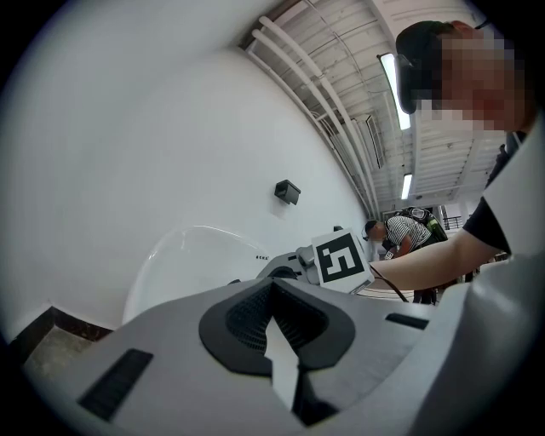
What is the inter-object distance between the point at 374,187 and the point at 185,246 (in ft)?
12.23

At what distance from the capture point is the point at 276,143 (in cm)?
97.6

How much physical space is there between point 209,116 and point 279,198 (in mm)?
704

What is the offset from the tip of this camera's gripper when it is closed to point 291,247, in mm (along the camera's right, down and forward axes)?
(130, 169, 807)

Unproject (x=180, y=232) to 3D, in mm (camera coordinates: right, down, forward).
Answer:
(-211, 37, 259)

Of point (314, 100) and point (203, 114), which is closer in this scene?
point (203, 114)

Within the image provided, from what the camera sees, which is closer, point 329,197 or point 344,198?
point 329,197

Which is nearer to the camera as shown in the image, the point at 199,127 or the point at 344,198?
the point at 199,127

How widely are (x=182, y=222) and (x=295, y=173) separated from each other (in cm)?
93.7

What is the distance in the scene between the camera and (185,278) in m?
0.24

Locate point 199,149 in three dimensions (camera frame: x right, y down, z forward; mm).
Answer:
(-373, -346, 561)

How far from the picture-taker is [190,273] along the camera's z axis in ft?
0.84

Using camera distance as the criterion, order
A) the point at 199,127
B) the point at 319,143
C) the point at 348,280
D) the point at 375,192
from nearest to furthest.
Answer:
the point at 348,280 → the point at 199,127 → the point at 319,143 → the point at 375,192

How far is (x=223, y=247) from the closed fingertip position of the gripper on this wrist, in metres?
0.28

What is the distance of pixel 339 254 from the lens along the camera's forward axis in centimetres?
14.0

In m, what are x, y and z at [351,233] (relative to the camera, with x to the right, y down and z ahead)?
(0.096, 0.021, 0.142)

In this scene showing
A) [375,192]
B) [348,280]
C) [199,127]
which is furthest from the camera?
[375,192]

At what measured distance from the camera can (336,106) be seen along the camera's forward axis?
1.39 m

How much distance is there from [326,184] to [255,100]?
1.20 meters

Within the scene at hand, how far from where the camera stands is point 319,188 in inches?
53.47

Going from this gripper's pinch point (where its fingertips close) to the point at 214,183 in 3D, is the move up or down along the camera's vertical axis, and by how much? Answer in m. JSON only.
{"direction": "up", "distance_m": 0.222}

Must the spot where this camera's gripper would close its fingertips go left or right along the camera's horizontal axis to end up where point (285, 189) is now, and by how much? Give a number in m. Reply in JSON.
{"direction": "right", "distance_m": 0.080}

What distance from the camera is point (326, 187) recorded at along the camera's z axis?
148.5cm

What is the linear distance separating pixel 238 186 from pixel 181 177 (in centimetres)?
29.4

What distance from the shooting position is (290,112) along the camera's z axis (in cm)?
124.4

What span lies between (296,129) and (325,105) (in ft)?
2.52

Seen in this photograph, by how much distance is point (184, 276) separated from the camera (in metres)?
0.24
